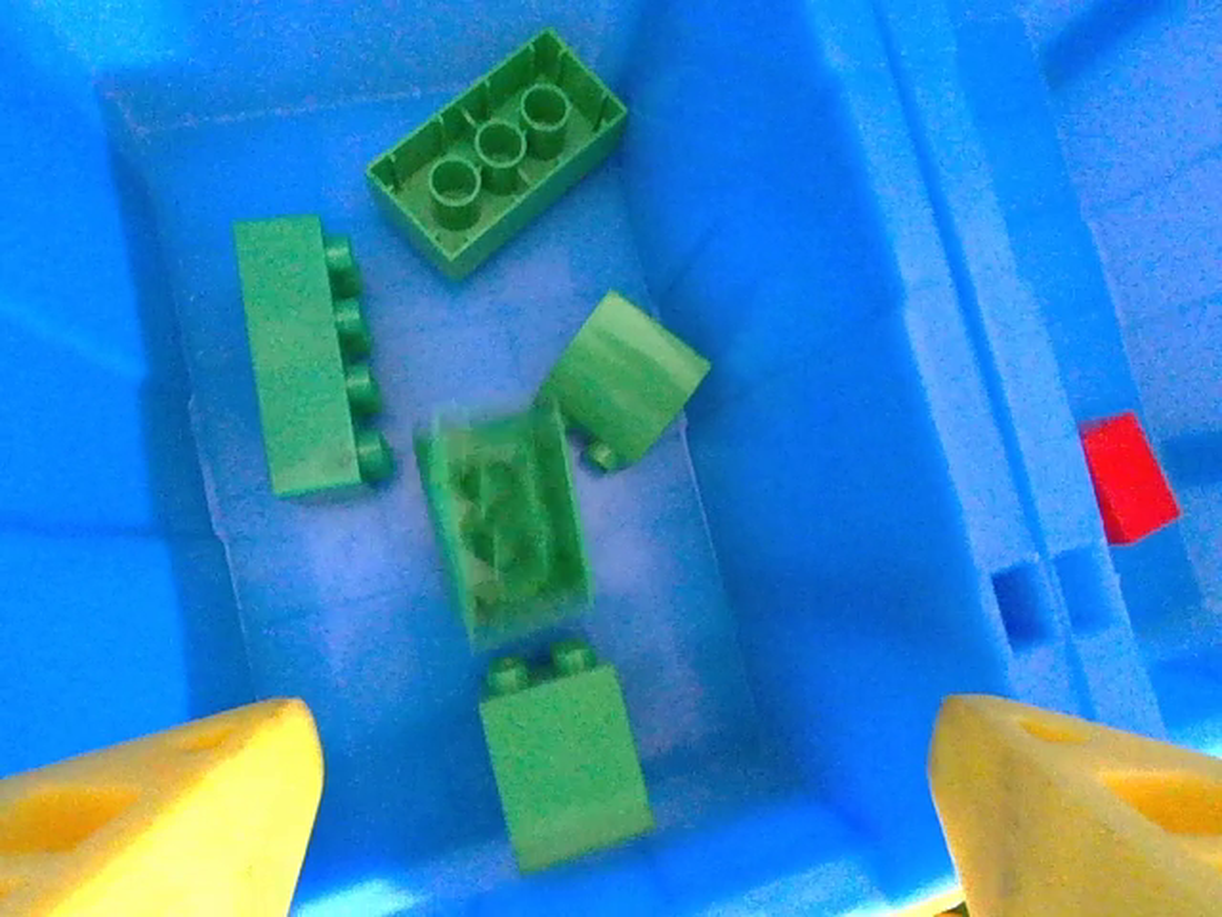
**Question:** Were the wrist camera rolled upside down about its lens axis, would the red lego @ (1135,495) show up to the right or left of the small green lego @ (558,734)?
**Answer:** left

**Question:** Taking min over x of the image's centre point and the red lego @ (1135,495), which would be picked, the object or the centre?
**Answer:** the centre

